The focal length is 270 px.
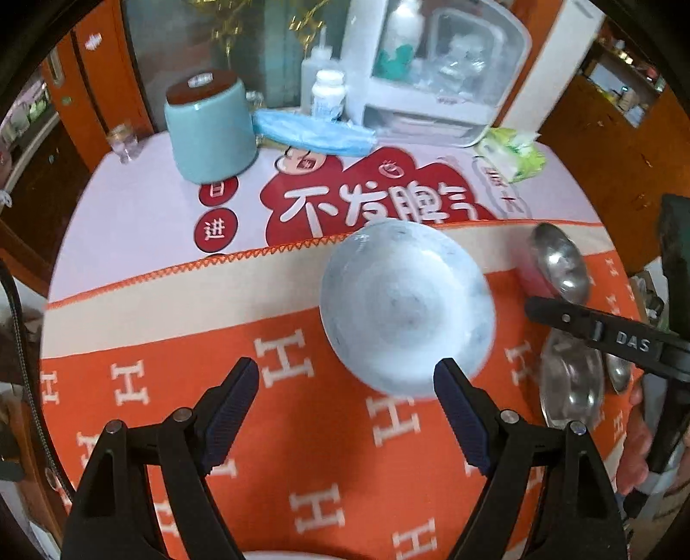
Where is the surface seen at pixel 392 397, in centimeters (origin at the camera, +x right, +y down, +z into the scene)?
(4.6, 9.9, 23.0)

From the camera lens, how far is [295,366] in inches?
9.10

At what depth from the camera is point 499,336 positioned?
0.268m

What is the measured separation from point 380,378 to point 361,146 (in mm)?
303

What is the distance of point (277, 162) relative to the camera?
1.087ft

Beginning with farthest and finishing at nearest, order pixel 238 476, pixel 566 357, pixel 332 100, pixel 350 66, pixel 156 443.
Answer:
1. pixel 332 100
2. pixel 350 66
3. pixel 566 357
4. pixel 238 476
5. pixel 156 443

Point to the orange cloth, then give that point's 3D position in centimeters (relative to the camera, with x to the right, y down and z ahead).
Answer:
(280, 431), at (-5.5, 12.3, 20.6)

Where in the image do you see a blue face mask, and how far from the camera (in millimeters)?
[311, 134], 319 millimeters

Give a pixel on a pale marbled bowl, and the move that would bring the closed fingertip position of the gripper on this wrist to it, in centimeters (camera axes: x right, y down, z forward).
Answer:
(406, 310), offset (6.3, -1.6, 12.9)

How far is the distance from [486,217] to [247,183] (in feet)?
1.117

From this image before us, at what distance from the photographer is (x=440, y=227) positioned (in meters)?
0.317

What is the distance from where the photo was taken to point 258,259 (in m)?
0.268

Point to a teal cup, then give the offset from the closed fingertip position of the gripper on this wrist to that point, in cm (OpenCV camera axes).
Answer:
(207, 129), offset (-15.2, -21.7, 9.8)

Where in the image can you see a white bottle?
(329, 97)

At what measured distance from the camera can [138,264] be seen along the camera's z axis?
246 millimetres

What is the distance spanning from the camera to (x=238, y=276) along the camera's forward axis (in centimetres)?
25.8

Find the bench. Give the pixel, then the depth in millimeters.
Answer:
(130, 207), 276 millimeters

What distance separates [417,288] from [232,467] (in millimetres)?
254

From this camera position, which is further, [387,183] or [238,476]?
[387,183]

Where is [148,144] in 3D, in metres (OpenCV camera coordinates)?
(-0.364, -0.275, 0.335)

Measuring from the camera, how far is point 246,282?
256 mm

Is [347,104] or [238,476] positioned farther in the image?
[347,104]

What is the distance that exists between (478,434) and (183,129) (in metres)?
0.353
